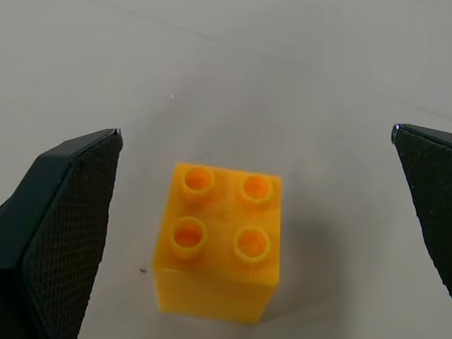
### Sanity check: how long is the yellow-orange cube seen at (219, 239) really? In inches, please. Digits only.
2

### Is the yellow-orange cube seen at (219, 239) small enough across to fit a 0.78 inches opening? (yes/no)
No.

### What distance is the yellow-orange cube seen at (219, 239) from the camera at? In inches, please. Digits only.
4

